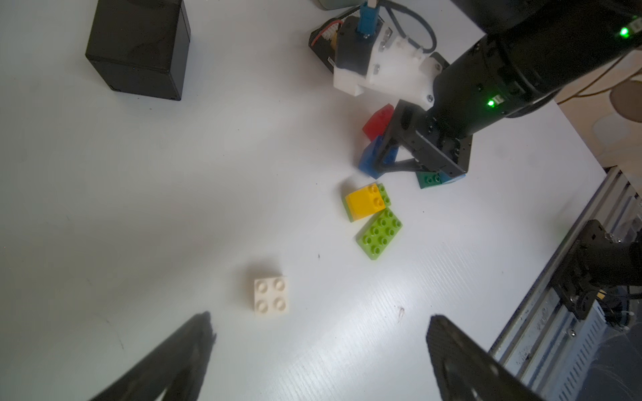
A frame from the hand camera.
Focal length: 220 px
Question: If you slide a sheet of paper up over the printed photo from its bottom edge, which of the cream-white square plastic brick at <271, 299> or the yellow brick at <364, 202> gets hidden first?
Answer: the cream-white square plastic brick

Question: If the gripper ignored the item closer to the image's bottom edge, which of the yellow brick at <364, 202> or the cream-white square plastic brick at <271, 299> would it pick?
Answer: the yellow brick

